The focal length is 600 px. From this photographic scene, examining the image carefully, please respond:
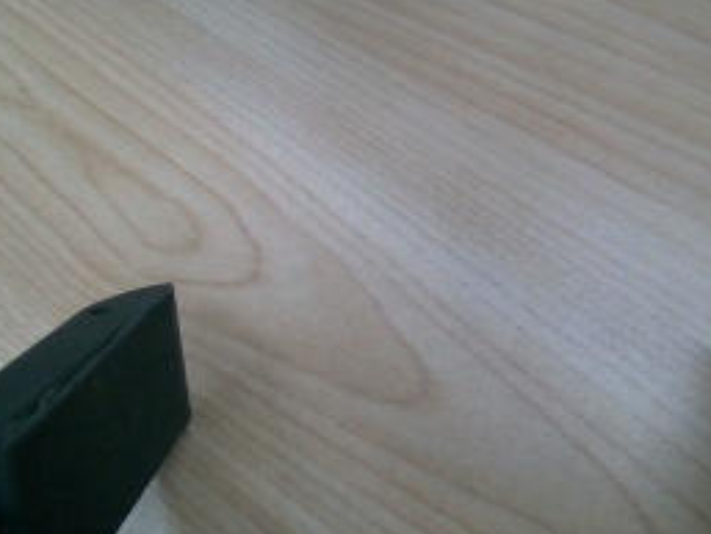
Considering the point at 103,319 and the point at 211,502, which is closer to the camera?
the point at 103,319

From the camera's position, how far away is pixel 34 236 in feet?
0.466

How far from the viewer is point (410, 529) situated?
0.108 meters

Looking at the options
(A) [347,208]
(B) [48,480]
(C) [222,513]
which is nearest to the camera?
(B) [48,480]

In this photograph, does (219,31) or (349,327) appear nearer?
(349,327)

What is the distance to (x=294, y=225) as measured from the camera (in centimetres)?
13.8

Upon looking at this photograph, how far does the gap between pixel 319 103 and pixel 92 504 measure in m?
0.108

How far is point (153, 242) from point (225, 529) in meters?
0.063

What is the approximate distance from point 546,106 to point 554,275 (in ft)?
0.155

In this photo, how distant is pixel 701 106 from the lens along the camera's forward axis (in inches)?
5.64

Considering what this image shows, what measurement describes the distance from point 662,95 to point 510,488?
0.345 ft

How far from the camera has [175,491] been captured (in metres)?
0.115

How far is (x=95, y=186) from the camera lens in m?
0.147

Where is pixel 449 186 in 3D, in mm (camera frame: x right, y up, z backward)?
(22, 19, -139)

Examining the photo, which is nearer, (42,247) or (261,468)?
(261,468)

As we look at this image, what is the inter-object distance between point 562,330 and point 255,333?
0.208 ft

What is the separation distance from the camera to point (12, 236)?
0.142 m

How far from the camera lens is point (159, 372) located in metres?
0.084

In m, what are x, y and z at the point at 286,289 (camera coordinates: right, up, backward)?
(-0.014, -0.005, -0.131)

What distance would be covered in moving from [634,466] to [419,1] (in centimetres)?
13.1

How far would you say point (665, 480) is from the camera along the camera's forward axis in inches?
4.20

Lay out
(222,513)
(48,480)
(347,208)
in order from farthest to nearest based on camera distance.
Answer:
1. (347,208)
2. (222,513)
3. (48,480)

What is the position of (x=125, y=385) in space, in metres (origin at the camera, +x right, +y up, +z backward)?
(-0.027, -0.014, -0.076)
